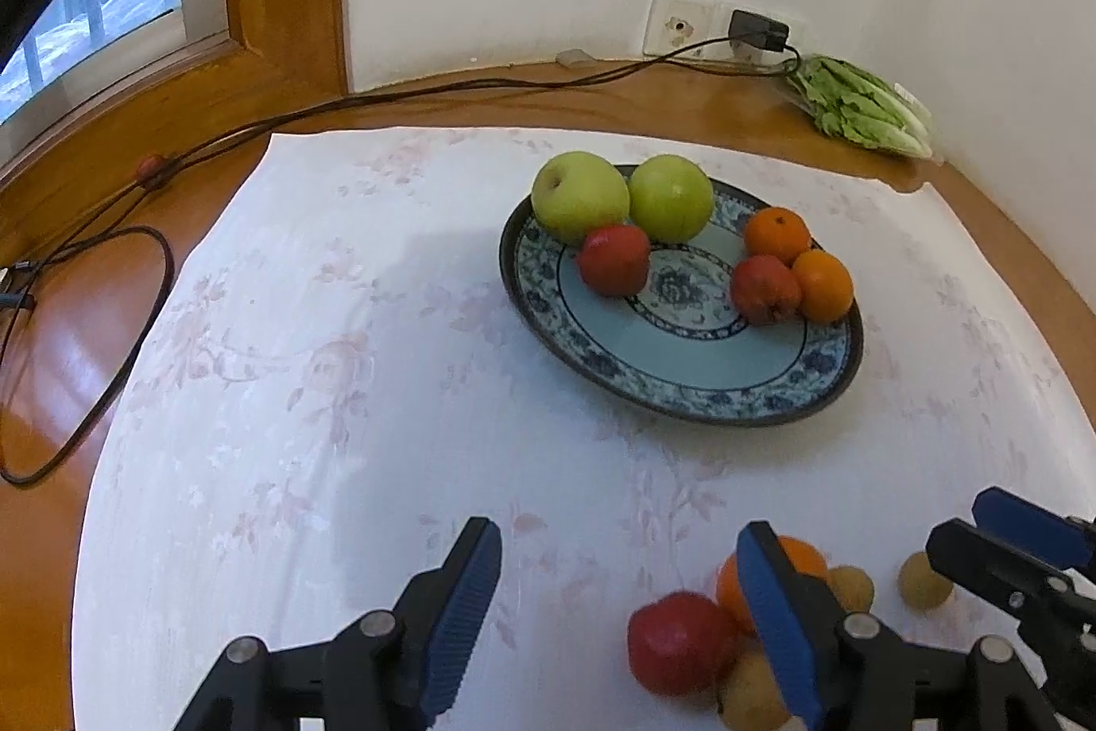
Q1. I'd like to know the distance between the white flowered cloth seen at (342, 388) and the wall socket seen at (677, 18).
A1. 0.549 m

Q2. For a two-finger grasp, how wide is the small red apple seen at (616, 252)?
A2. 0.030 m

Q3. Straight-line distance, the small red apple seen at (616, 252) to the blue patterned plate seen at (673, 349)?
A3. 0.047 m

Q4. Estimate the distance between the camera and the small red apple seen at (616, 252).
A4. 0.192 m

